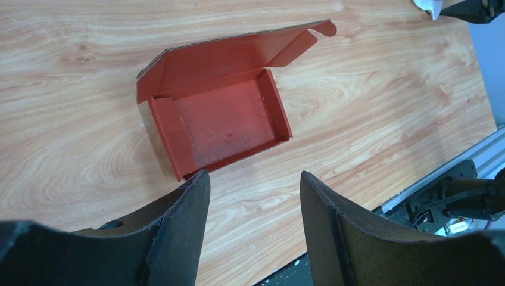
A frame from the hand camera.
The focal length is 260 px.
Query: How far are the tips of the gripper jaws from the paper box at (223,122)?
Result: ~14.1 cm
